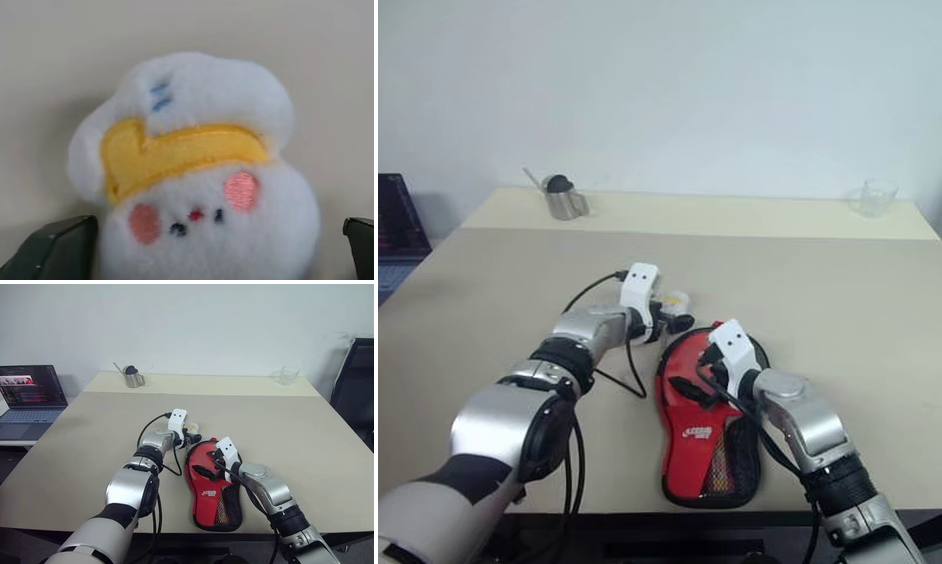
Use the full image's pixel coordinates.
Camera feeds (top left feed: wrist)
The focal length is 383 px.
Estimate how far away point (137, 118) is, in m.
0.10
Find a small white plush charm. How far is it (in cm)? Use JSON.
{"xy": [196, 191], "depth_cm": 8.7}
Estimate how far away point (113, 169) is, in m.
0.09
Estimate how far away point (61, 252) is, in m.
0.08
